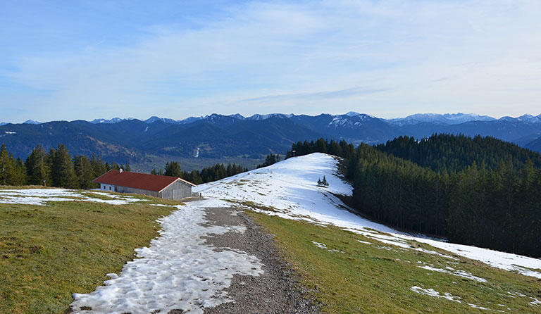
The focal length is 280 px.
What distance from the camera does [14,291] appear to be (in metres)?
9.36

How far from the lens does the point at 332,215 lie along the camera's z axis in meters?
66.0

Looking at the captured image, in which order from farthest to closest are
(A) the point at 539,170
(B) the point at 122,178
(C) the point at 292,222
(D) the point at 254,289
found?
1. (B) the point at 122,178
2. (A) the point at 539,170
3. (C) the point at 292,222
4. (D) the point at 254,289

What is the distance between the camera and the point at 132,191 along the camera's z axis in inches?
2461

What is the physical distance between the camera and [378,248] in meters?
28.9

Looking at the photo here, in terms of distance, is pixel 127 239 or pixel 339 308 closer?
pixel 339 308

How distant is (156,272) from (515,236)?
64.4 meters

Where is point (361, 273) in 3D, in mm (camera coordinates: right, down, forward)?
(5763, 7423, 17781)

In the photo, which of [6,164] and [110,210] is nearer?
[110,210]

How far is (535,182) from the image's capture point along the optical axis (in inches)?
2003

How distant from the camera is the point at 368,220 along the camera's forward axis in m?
74.2

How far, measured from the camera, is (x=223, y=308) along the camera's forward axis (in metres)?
9.99

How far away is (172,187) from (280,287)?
5105 centimetres

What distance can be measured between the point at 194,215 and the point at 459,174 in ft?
218

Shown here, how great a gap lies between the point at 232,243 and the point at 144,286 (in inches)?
366

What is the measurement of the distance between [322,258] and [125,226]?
588 inches

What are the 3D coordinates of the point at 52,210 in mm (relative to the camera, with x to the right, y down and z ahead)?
(-18785, 4583, 24062)

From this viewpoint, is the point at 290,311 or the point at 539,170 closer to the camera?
the point at 290,311

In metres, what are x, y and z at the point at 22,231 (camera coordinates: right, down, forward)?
(-13.94, 4.19, 15.73)

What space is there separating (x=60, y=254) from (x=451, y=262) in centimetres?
3084

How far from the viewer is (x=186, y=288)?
11664mm

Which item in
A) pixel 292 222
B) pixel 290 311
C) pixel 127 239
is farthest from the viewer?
pixel 292 222

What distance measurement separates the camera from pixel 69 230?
692 inches
